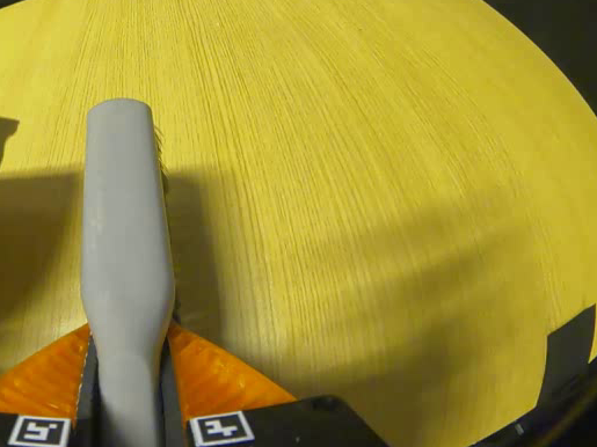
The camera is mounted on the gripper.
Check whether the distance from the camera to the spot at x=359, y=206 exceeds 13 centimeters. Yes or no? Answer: yes
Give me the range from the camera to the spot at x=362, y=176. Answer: 23.6 centimeters or so.
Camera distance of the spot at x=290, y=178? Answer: 23.0 centimeters.
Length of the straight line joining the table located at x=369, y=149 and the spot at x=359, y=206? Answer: Approximately 4.9 centimeters.
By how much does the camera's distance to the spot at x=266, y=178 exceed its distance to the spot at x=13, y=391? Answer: 15.3 centimeters, approximately.
